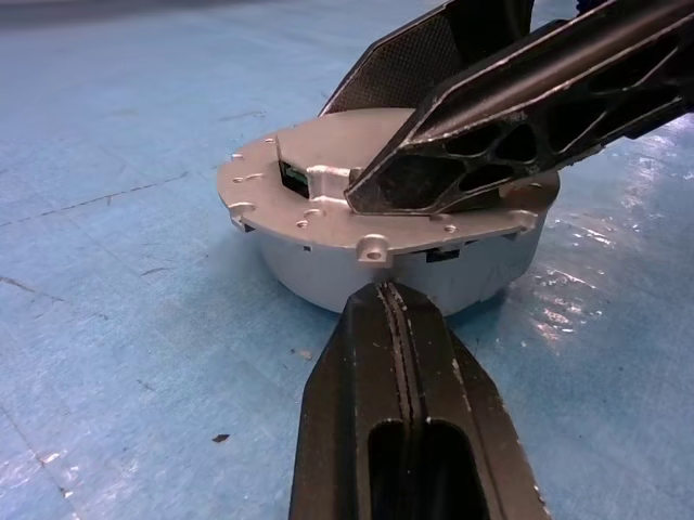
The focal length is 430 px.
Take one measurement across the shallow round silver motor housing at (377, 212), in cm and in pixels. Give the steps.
Actual size ≈ 9.2 cm
Edge pixels: (237, 152), (520, 274)
Size in pixels = √((520 − 237)² + (274 − 152)²) = 308 px
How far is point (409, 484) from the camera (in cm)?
6.3
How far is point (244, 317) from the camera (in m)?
0.127
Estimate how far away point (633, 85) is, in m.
0.075
